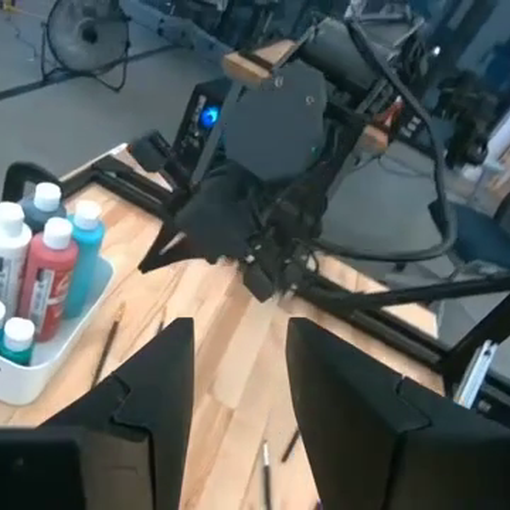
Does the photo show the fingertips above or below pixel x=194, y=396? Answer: above
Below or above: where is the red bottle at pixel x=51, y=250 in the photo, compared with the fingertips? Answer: above
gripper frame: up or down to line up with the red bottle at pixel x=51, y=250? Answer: down
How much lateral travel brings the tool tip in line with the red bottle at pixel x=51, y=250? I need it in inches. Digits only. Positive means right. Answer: -6.8
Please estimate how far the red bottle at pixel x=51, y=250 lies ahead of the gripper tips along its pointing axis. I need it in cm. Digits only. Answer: 35.6
